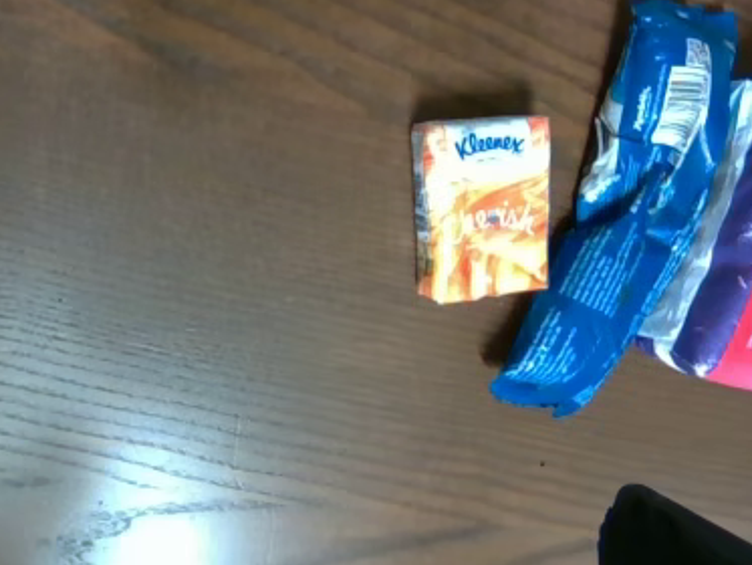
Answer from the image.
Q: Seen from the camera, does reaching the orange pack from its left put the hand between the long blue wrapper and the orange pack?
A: no
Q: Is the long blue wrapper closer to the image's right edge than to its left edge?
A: yes
